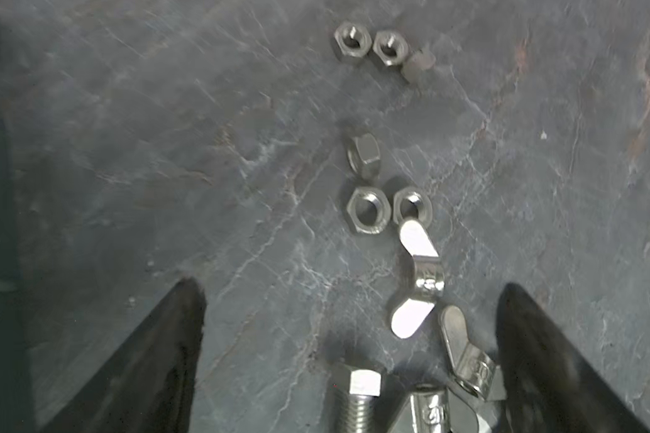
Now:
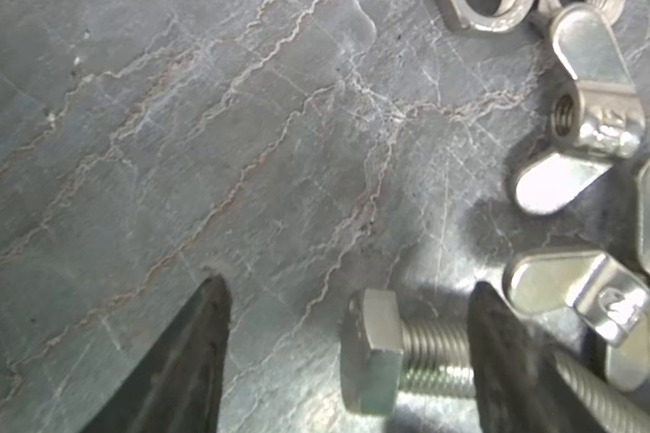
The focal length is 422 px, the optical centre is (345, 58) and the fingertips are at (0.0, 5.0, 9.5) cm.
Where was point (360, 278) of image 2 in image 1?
[309, 389]
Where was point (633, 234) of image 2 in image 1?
[447, 354]
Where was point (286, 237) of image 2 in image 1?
[266, 366]
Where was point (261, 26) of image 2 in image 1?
[253, 237]
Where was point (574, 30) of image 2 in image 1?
[408, 230]
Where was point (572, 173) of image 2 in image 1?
[419, 309]
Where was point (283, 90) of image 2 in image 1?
[265, 273]
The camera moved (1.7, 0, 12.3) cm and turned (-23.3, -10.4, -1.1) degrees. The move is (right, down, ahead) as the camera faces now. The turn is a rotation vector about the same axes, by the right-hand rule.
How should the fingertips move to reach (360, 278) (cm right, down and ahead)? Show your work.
Match in image 1: (309, 389)
Lens distortion: small, but non-square pixels can throw off triangulation
Estimated depth ~ 11.3 cm
Right of the camera ~ 0.4 cm
Down from the camera ~ 5.5 cm
Offset = (right, down, depth) - fingertips = (0.4, 5.5, 11.3) - (0.0, 5.0, 9.5) = (0.4, 0.5, 1.8) cm
Between the fingers? maybe
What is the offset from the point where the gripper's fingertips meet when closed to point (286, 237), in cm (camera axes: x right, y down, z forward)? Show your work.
Match in image 1: (266, 366)
Lens distortion: small, but non-square pixels can throw off triangulation
Estimated depth ~ 11.2 cm
Right of the camera ~ -1.5 cm
Down from the camera ~ 4.4 cm
Offset = (right, down, depth) - fingertips = (-1.5, 4.4, 11.2) - (0.0, 5.0, 9.5) = (-1.5, -0.6, 1.7) cm
Between the fingers? no
